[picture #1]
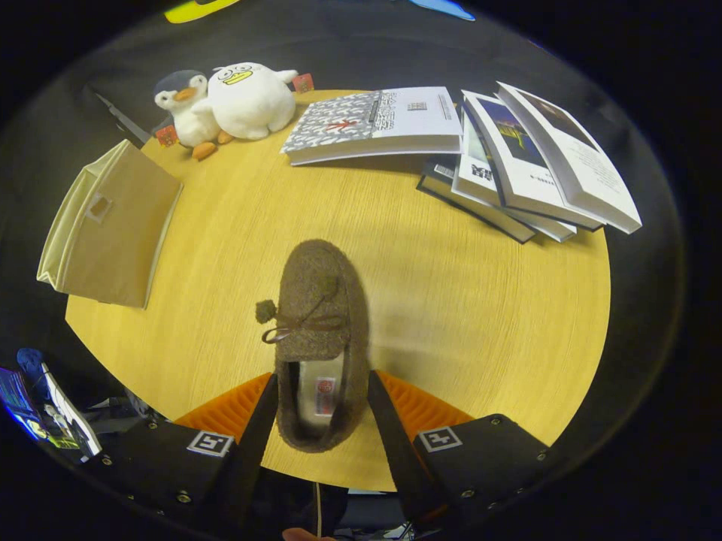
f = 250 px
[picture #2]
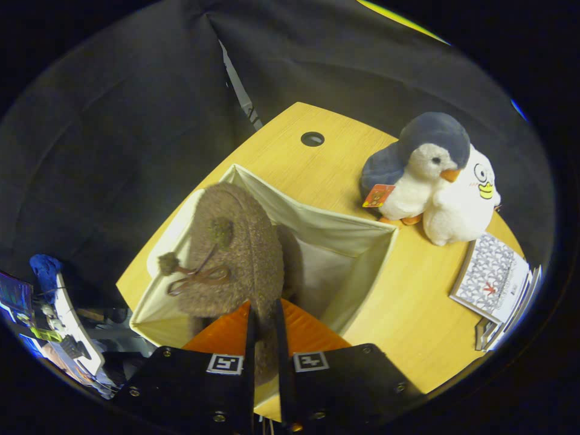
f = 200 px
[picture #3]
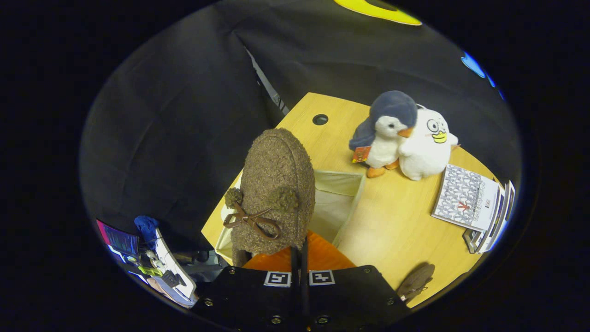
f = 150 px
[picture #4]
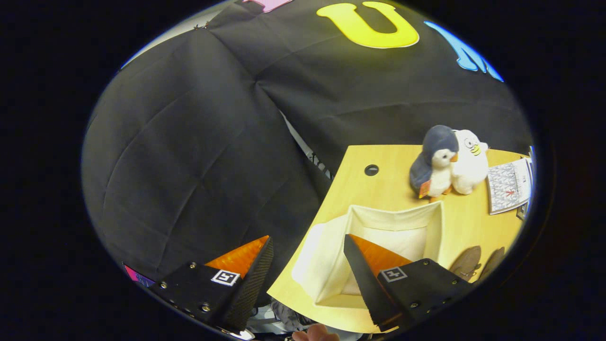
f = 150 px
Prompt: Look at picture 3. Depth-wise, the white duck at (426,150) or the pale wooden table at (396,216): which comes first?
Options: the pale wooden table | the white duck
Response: the white duck

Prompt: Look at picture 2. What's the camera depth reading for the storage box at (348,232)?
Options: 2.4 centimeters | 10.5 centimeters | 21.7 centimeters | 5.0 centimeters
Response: 21.7 centimeters

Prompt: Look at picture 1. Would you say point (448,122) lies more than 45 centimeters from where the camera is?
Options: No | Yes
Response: No

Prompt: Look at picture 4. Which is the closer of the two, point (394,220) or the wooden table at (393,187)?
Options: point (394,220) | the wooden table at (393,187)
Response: point (394,220)

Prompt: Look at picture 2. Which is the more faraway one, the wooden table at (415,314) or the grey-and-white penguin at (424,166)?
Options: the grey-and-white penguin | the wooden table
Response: the wooden table

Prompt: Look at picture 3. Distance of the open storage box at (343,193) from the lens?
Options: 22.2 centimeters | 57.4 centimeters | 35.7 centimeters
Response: 35.7 centimeters

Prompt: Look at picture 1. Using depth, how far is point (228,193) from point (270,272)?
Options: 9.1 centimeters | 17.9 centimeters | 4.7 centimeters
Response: 17.9 centimeters

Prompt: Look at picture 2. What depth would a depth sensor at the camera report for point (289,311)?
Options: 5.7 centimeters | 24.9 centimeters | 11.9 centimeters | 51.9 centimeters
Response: 11.9 centimeters

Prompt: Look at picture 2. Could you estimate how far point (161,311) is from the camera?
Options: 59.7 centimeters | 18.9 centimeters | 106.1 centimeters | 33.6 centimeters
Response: 18.9 centimeters

